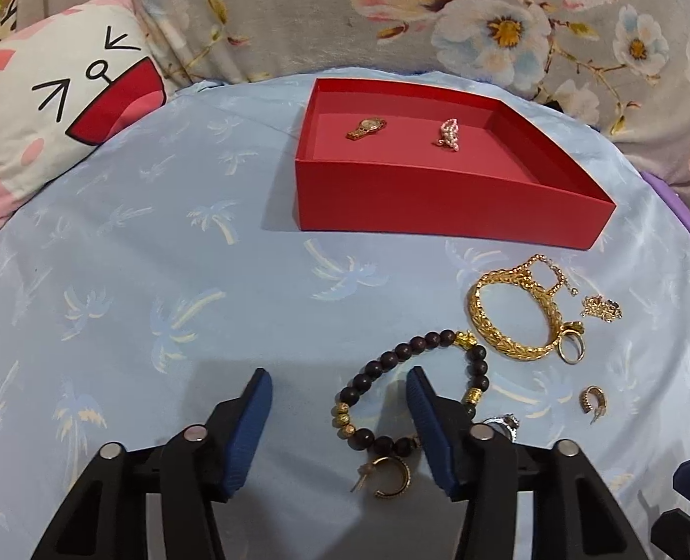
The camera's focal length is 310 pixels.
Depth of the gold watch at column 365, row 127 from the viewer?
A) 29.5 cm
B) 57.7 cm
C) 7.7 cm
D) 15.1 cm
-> A)
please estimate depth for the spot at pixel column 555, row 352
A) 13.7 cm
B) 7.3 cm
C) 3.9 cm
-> A)
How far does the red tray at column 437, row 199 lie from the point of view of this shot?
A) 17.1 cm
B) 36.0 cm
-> A)
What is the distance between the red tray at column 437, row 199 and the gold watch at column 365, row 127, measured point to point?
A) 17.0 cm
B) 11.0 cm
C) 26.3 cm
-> A)
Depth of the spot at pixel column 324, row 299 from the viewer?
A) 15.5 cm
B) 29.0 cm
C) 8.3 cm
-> A)
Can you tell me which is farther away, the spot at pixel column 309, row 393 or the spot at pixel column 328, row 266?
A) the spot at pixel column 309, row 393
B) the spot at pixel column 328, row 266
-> B)
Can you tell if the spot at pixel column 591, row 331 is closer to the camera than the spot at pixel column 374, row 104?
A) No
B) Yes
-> B)
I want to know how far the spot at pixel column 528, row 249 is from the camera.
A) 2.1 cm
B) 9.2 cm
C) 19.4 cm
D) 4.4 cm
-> C)
